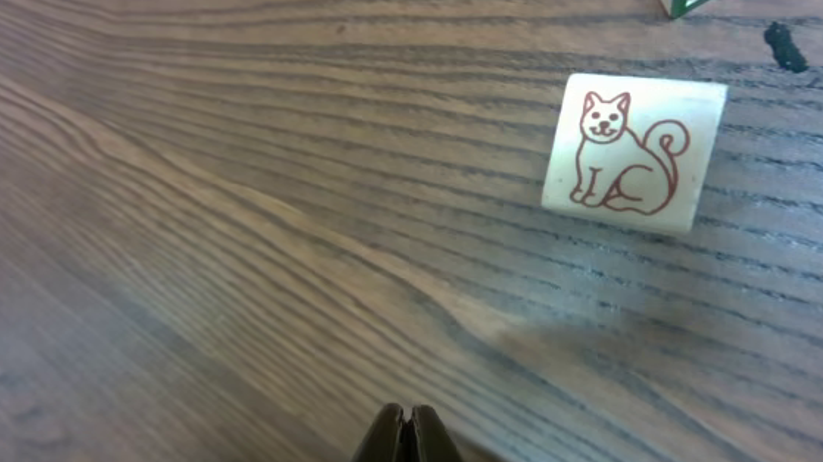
How much distance separates the camera from the cat block?
1: 3.3 centimeters 2: 5.7 centimeters 3: 9.6 centimeters 4: 2.0 centimeters
Answer:
3
How wide is the cat block where the fingers would close on it?
1: 3.0 centimeters 2: 0.8 centimeters 3: 2.0 centimeters 4: 1.3 centimeters
Answer:
1
